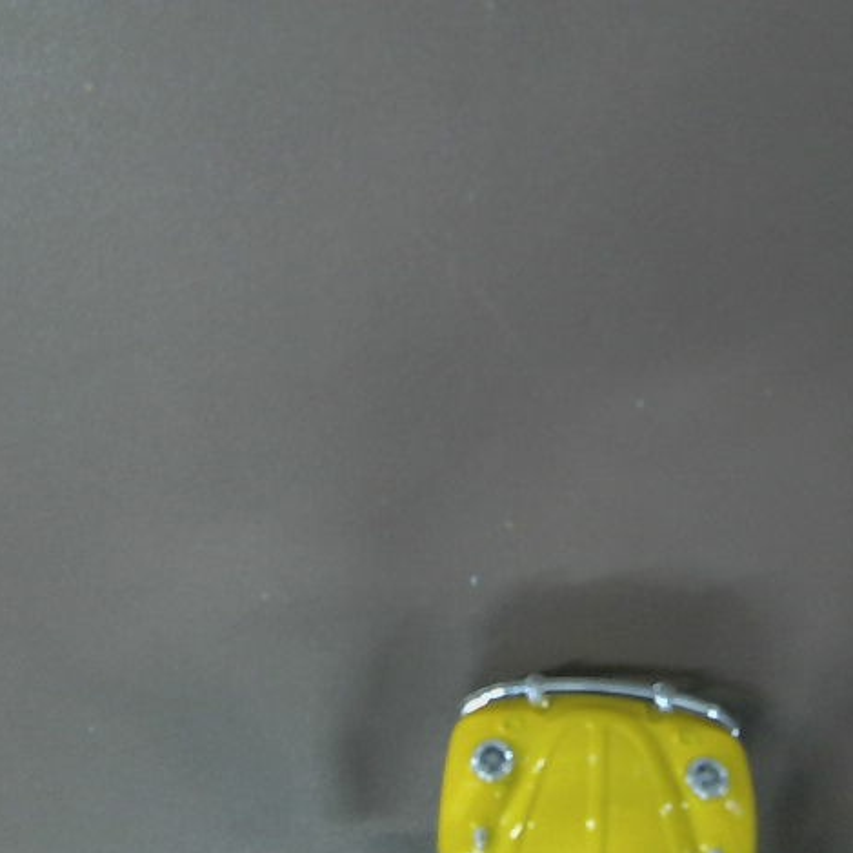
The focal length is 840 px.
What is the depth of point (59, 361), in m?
0.133
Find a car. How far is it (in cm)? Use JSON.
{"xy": [575, 773], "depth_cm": 12.7}
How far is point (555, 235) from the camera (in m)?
0.122
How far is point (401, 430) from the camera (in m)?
0.132
